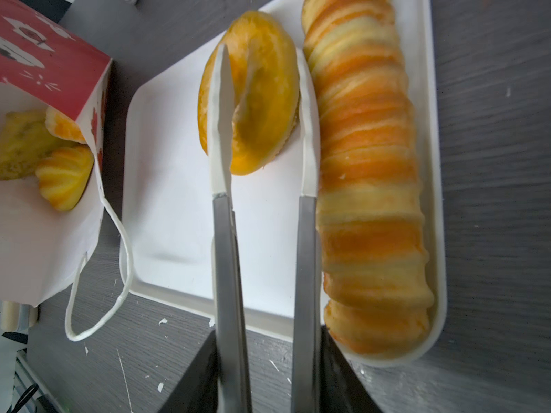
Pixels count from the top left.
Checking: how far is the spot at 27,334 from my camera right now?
21 inches.
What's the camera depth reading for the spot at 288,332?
6 inches.
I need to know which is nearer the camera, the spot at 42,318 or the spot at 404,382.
The spot at 404,382.
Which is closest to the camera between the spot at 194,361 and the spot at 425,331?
The spot at 194,361.
